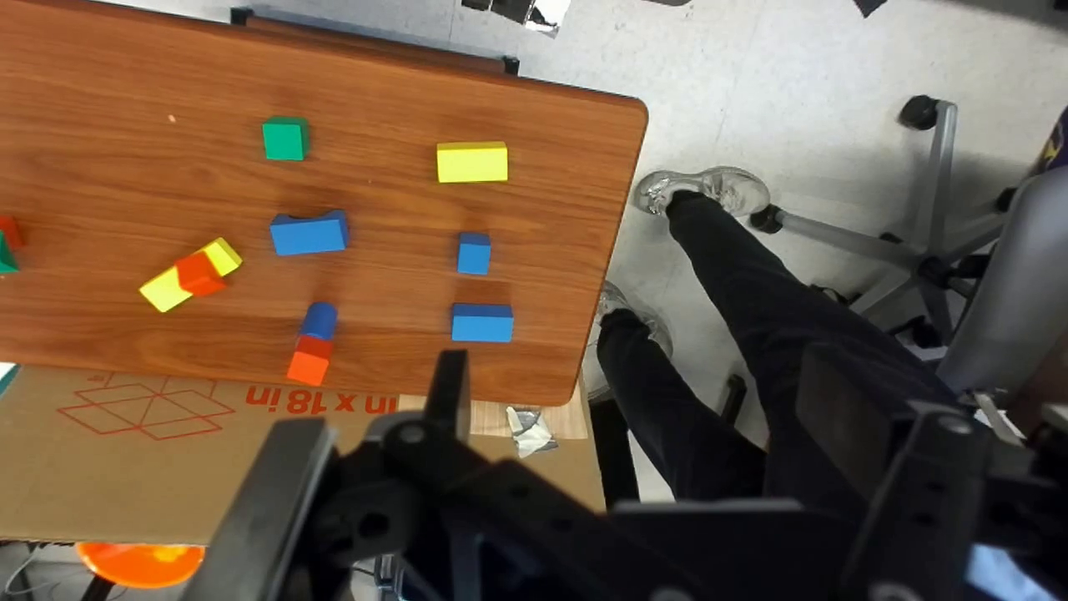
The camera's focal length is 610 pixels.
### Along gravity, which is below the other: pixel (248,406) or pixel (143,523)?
pixel (248,406)

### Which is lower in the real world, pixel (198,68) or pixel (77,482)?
pixel (198,68)

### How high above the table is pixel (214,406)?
approximately 2 centimeters

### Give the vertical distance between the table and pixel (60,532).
approximately 15 centimeters

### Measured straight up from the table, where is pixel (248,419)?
approximately 3 centimeters

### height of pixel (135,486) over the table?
approximately 11 centimeters

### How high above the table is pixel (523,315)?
approximately 0 centimeters

